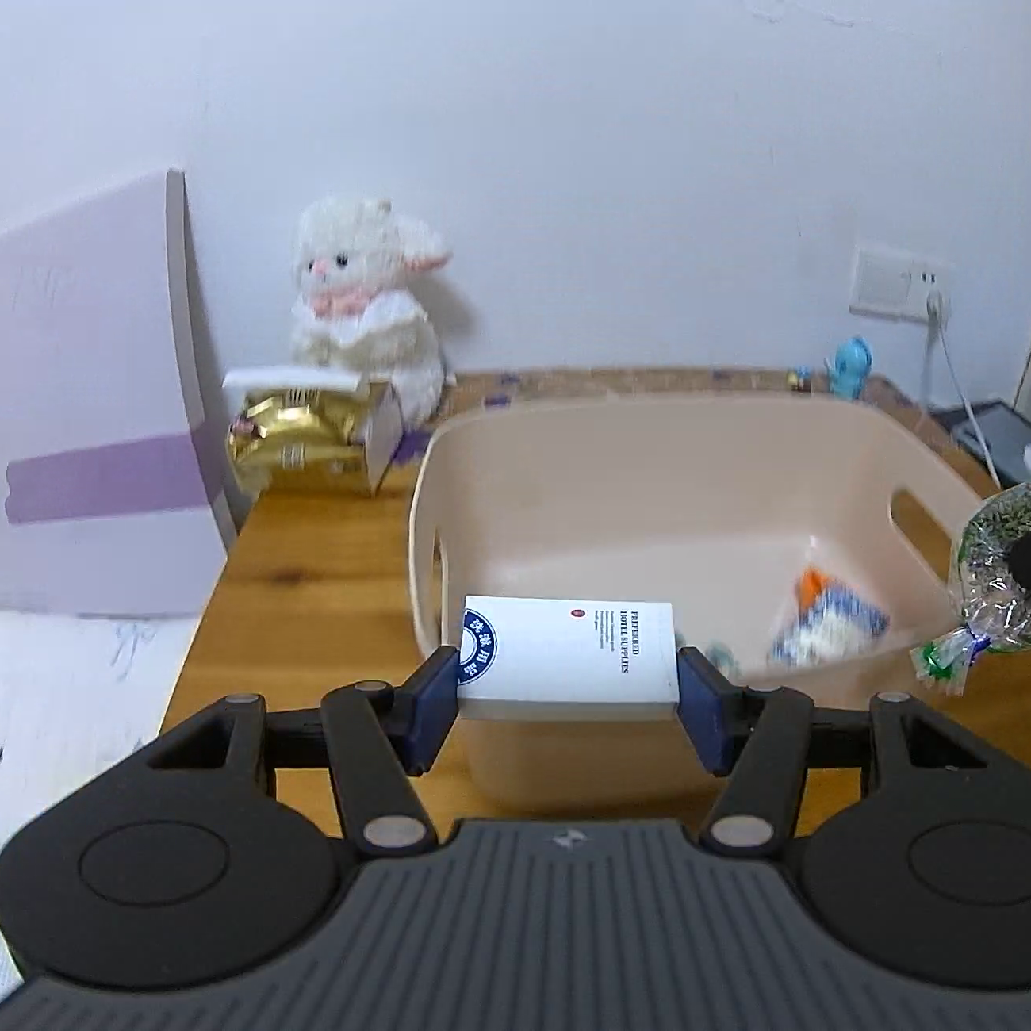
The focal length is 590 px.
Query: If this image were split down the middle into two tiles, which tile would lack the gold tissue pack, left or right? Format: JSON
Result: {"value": "right"}
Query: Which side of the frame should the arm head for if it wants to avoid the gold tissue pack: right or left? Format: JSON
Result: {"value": "right"}
